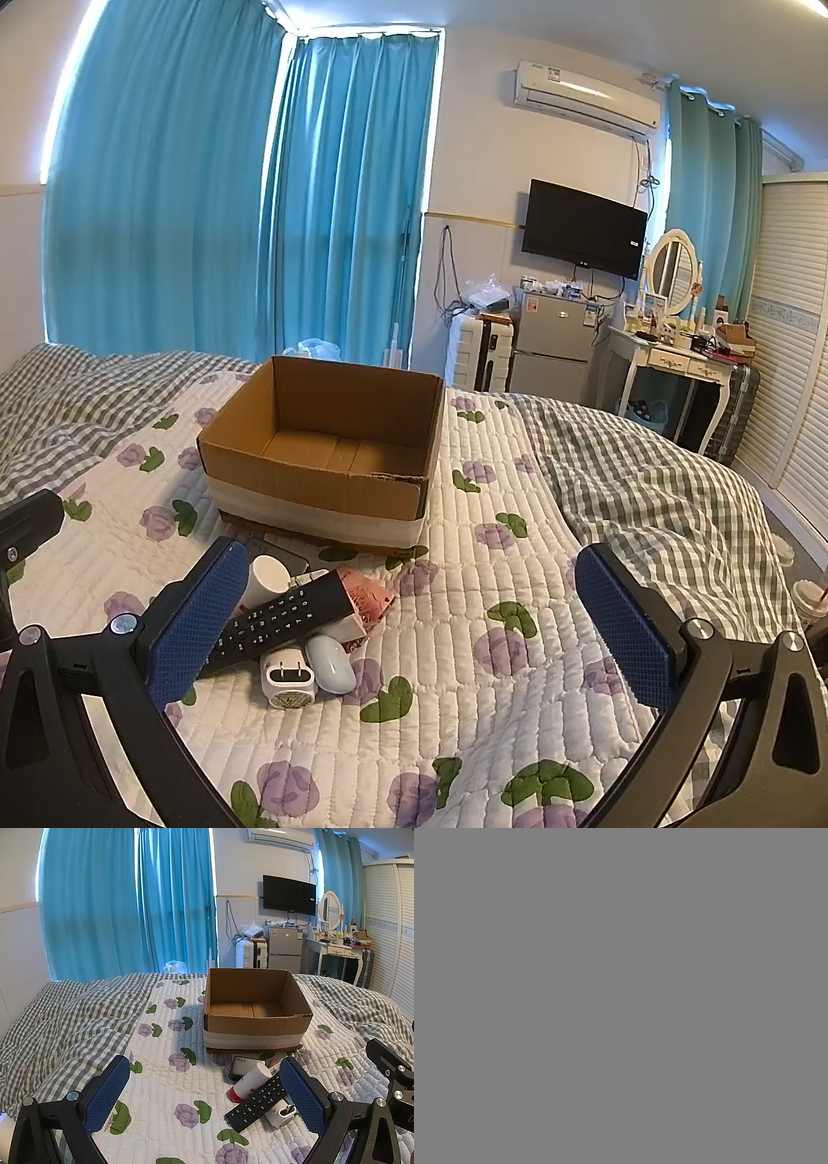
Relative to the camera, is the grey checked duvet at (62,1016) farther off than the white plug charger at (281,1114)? Yep
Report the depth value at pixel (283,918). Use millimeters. 1963
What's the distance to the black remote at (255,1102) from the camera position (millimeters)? 245
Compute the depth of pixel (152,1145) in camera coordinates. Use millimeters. 167
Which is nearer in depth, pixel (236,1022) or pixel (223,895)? pixel (236,1022)
